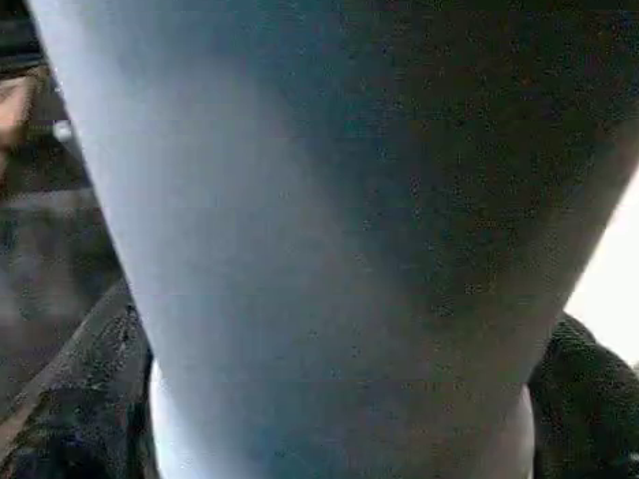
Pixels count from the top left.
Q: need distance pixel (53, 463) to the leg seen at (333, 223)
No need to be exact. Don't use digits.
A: Four centimetres.
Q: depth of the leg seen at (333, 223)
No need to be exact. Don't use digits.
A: Five centimetres.
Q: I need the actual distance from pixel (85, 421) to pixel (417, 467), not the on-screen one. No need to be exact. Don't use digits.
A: Four centimetres.
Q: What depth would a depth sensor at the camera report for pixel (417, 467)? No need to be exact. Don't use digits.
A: Seven centimetres.
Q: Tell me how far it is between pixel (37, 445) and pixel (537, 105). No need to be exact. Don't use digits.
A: Six centimetres.
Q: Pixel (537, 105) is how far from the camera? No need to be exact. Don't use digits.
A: Four centimetres.
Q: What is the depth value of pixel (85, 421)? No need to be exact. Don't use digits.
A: Six centimetres.
